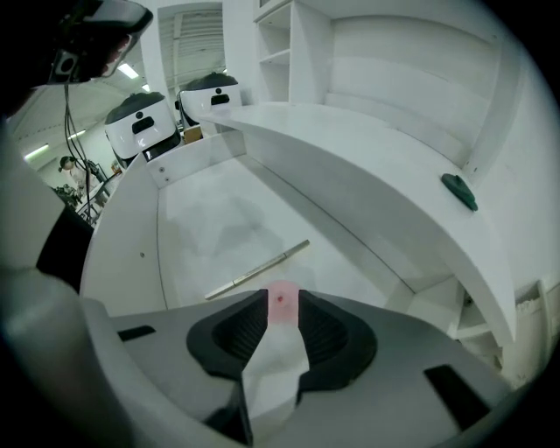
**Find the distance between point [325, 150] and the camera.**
9.2 cm

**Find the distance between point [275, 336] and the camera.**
12.0 cm

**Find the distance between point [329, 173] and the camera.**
18.0 cm

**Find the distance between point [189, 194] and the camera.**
26.9 cm

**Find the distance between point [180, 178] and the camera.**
31.3 cm

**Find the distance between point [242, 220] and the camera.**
21.9 cm

